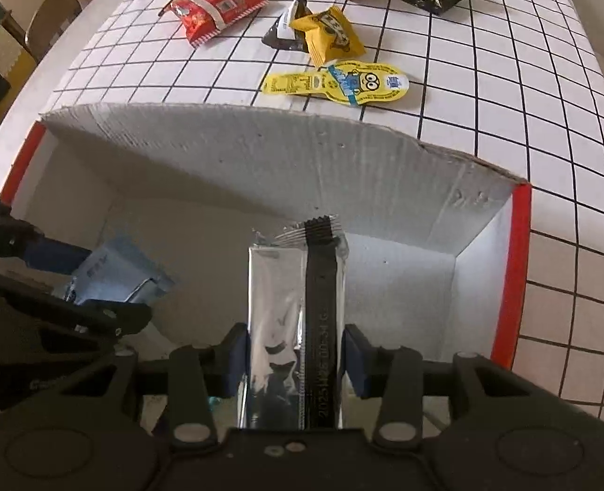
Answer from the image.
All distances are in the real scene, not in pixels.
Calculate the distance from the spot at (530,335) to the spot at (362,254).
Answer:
130 mm
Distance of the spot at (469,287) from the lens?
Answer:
164 mm
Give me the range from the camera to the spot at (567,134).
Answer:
234 mm
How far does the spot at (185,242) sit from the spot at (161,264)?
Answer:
24 mm
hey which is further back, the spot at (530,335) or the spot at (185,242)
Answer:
the spot at (185,242)
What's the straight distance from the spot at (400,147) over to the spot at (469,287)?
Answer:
82 mm
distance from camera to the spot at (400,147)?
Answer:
134 mm
